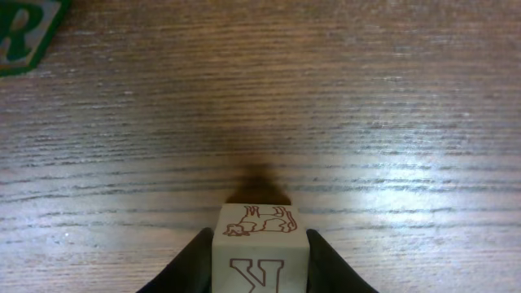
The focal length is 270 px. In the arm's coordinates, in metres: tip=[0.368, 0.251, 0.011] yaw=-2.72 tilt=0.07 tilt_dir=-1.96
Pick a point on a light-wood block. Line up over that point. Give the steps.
Light-wood block: at (260, 260)
Spot straight below the gripper: (257, 242)
Error right in the picture ≈ 0.000 m
Error up in the picture ≈ 0.007 m (as if seen from straight overhead; perspective puts the point's pixel below the landing spot)
Picture right, in the arm's axes = (cos(yaw), sin(yaw)) = (cos(-2.72), sin(-2.72)) = (-0.912, -0.409)
Picture up, in the arm's axes = (-sin(yaw), cos(yaw)) = (0.409, -0.912)
Move = error right × picture right + error up × picture up = 0.000 × (-0.912, -0.409) + 0.007 × (0.409, -0.912) = (0.003, -0.006) m
New position = tip + move = (0.368, 0.251) + (0.003, -0.006) = (0.371, 0.245) m
Length of the move = √(0.003² + (-0.006)²) = 0.007 m
Already lined up (within 0.02 m)? 0.007 < 0.02, so yes
